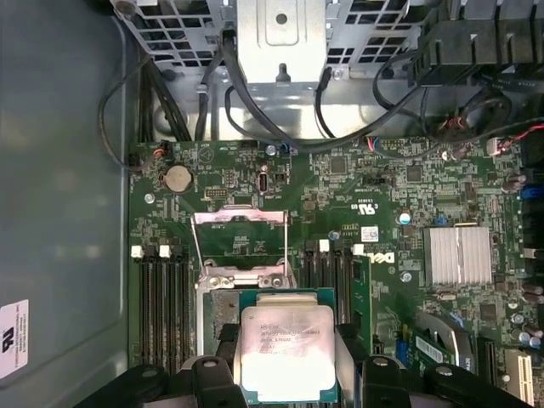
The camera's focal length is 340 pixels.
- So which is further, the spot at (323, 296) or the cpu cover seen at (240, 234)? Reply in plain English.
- From the camera's viewpoint, the farther of the spot at (323, 296) and the cpu cover seen at (240, 234) is the cpu cover seen at (240, 234).
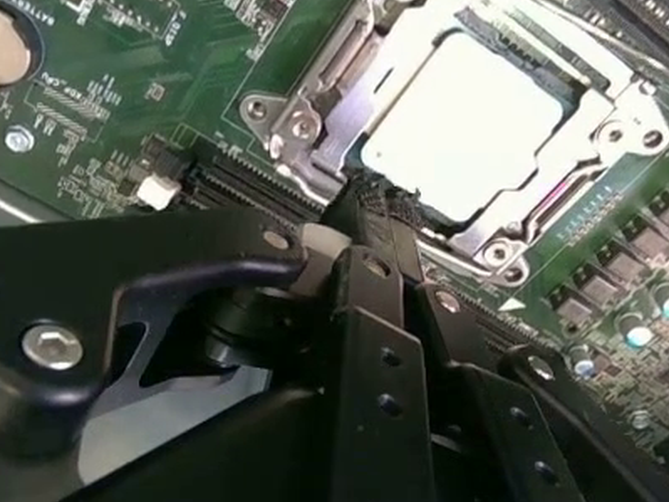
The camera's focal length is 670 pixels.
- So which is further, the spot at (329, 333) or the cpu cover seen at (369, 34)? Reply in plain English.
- From the camera's viewpoint, the farther of the spot at (329, 333) and the cpu cover seen at (369, 34) is the cpu cover seen at (369, 34).
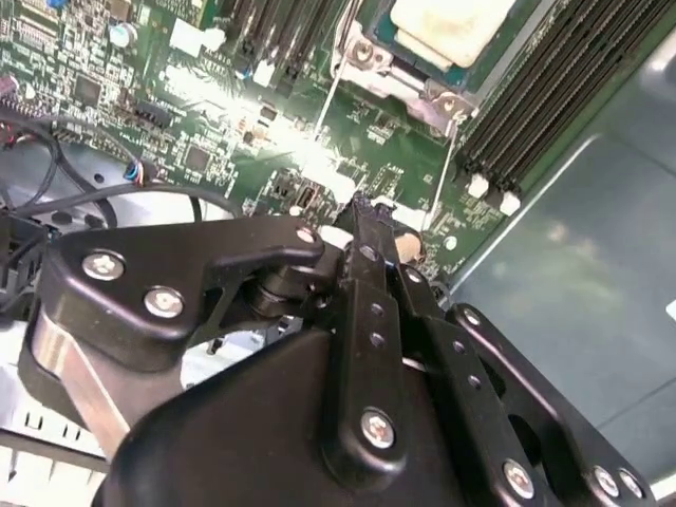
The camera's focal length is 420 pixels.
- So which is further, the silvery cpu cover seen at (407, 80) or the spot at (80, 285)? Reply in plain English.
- From the camera's viewpoint, the farther of the silvery cpu cover seen at (407, 80) and the spot at (80, 285) is the silvery cpu cover seen at (407, 80).
